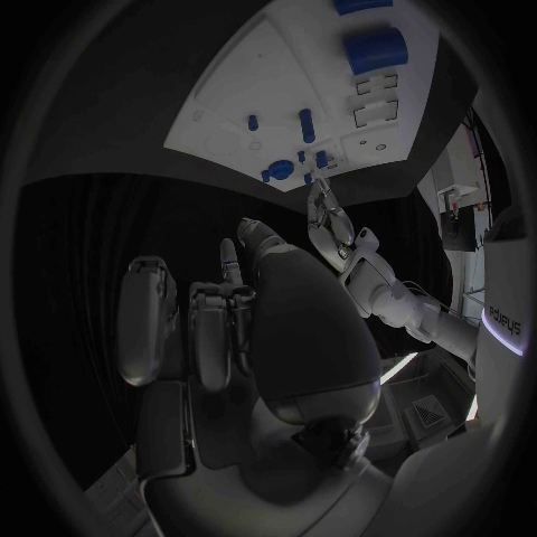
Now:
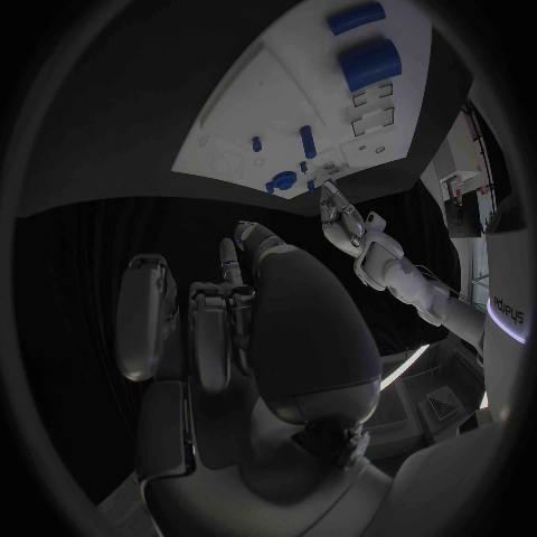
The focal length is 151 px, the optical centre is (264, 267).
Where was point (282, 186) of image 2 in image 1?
[278, 175]
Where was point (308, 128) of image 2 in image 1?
[308, 112]
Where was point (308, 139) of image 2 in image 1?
[307, 125]
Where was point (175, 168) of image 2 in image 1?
[167, 144]
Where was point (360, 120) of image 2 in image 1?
[363, 109]
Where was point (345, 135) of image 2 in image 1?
[346, 126]
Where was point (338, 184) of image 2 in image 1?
[334, 181]
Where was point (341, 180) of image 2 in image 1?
[339, 177]
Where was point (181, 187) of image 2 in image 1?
[173, 166]
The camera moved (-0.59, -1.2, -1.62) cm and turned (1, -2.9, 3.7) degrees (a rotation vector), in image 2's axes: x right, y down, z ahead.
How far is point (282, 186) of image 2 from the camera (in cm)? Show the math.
Same point in image 1: (278, 175)
Lens distortion: too large to triangulate
Depth ≈ 35.9 cm
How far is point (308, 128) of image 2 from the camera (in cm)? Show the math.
Same point in image 1: (308, 112)
Lens distortion: too large to triangulate
Depth ≈ 17.6 cm
